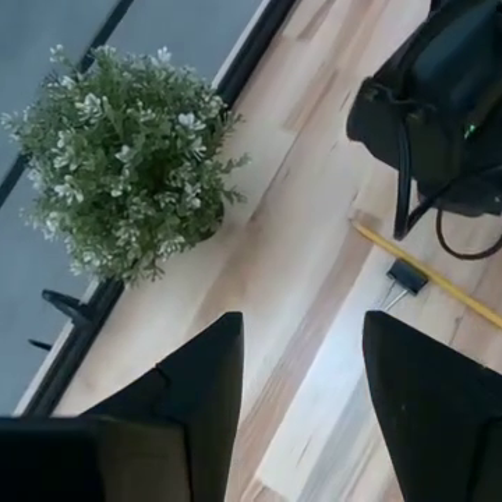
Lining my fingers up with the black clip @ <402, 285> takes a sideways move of 11.4 cm right.
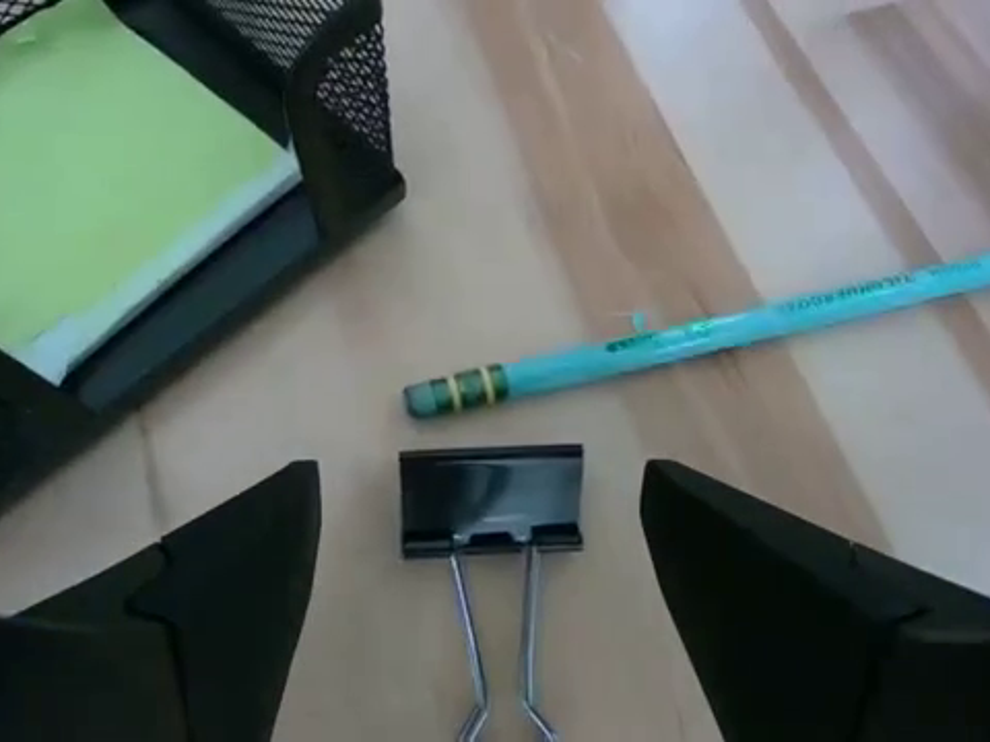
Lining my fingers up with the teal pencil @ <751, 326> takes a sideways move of 5.7 cm right.
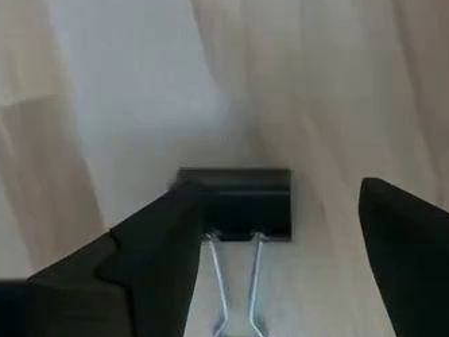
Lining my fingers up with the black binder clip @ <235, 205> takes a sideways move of 1.3 cm left.
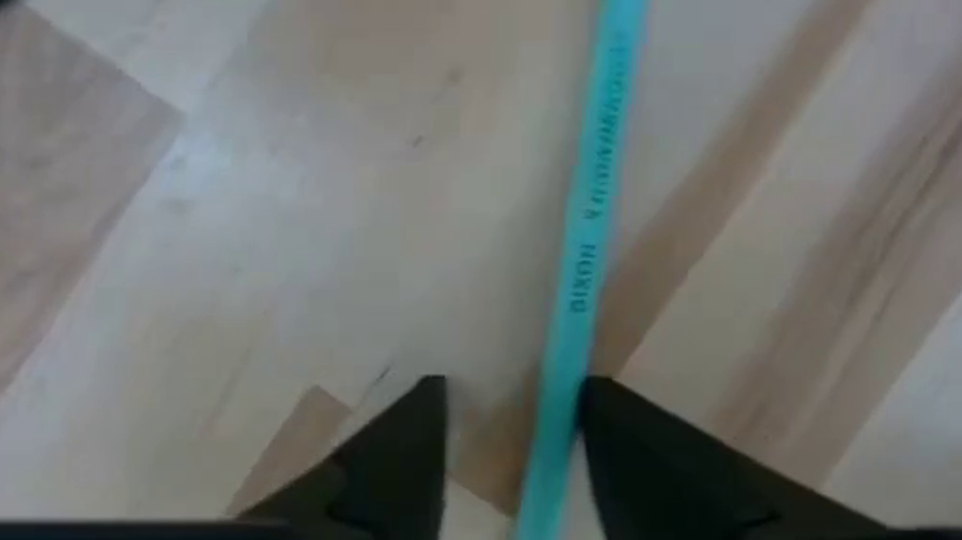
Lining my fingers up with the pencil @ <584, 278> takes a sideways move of 0.8 cm right.
